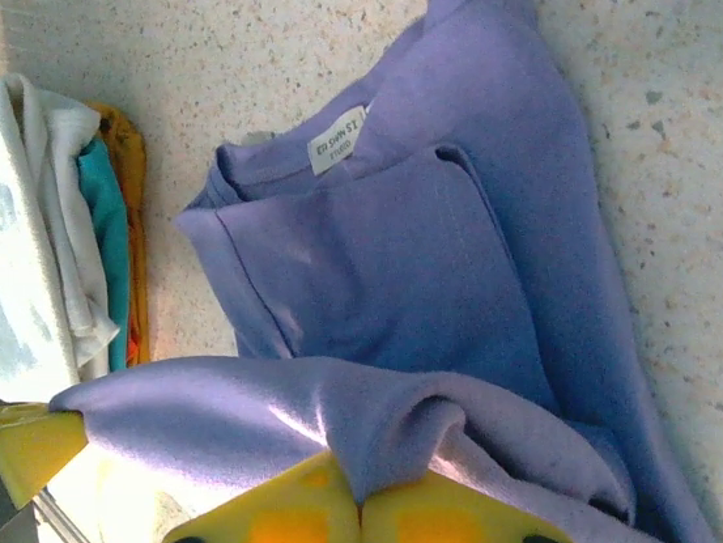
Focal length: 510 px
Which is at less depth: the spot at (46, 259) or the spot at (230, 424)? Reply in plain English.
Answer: The spot at (230, 424) is closer.
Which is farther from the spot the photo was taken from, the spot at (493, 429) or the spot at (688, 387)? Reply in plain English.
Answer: Farther: the spot at (688, 387)
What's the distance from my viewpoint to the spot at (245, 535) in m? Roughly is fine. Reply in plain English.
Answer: It's about 0.06 meters away.
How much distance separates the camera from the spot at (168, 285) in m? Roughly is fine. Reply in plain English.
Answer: About 0.35 meters.
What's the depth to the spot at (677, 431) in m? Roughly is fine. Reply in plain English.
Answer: It's 0.16 meters away.
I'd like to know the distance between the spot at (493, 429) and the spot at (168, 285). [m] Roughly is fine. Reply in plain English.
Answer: Looks like 0.28 meters.
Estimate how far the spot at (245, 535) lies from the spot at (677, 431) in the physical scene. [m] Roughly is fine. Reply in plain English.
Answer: It comes to 0.15 meters.
